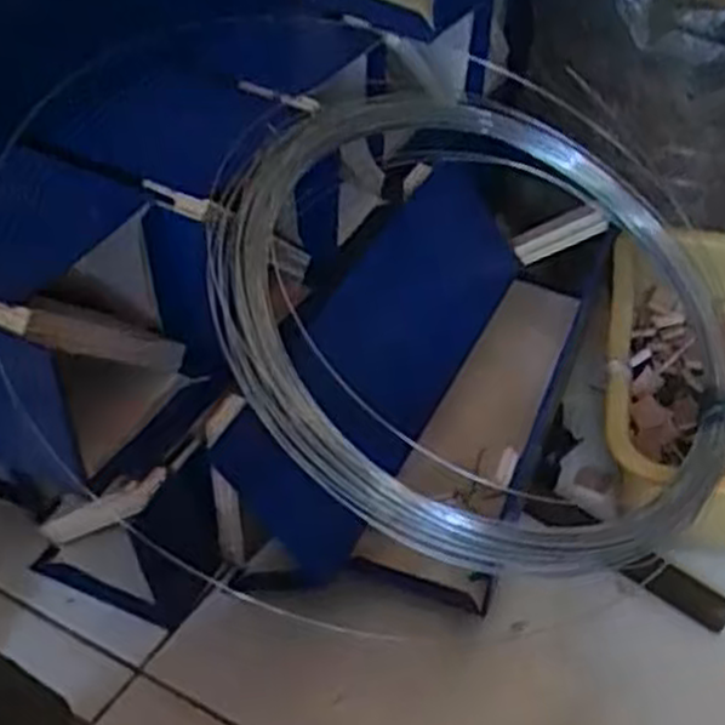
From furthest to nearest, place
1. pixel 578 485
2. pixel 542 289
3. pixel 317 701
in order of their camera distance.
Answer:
1. pixel 542 289
2. pixel 578 485
3. pixel 317 701

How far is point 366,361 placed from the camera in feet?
2.08

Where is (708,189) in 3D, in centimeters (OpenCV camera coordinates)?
(28.4, -14.0, 75.1)

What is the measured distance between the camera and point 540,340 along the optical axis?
2.578ft

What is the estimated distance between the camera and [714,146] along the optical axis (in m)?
0.73

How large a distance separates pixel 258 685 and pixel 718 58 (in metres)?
0.55

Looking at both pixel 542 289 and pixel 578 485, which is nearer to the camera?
pixel 578 485

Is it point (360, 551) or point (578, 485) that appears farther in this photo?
point (578, 485)

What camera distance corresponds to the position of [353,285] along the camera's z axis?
641 mm

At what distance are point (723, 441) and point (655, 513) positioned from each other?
0.09 metres

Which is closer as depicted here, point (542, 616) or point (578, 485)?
point (542, 616)

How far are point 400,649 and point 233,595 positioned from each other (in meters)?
0.12

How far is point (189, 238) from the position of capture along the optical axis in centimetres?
58.1

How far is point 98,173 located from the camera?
1.849 feet

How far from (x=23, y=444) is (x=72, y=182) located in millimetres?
146

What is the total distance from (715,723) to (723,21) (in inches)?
19.21

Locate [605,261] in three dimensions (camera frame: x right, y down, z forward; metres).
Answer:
(0.197, -0.080, 0.744)

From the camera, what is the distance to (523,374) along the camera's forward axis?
769mm

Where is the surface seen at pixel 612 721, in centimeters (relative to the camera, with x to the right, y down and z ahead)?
(17.1, 24.5, 60.5)

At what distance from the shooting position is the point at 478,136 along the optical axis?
0.68 meters

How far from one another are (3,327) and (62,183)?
0.317 ft

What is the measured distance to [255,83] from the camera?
64.4 centimetres

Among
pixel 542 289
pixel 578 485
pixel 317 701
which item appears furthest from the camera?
pixel 542 289
